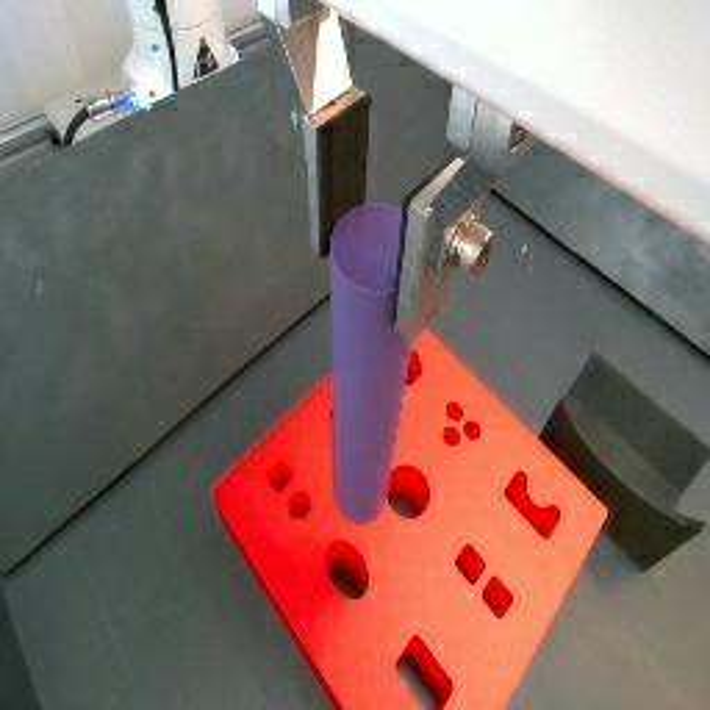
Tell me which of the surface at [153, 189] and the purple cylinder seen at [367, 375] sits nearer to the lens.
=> The closer one is the purple cylinder seen at [367, 375].
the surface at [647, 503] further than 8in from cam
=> Yes
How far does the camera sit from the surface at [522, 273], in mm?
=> The camera is 541mm from the surface at [522, 273].
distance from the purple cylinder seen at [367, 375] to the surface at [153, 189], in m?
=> roughly 0.322m
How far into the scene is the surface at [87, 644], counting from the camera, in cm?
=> Roughly 33.7cm from the viewpoint.
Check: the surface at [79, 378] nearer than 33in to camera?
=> Yes
